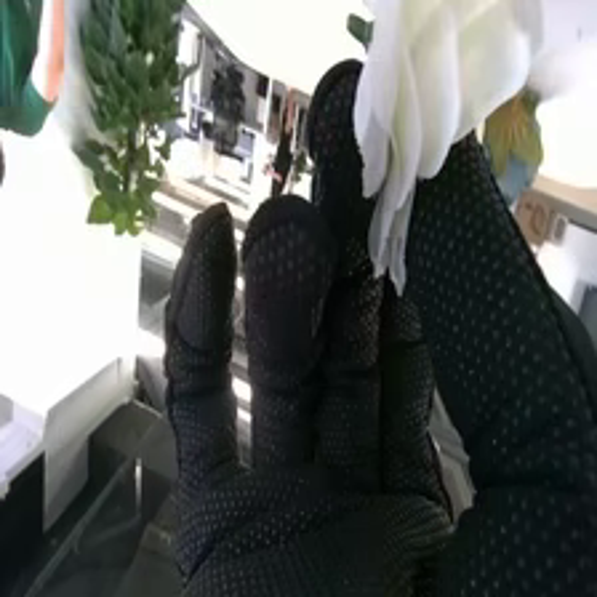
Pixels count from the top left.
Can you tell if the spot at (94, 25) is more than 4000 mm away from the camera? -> No
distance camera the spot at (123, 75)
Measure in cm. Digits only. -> 242.9
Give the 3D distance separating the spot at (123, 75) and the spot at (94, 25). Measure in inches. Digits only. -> 11.3
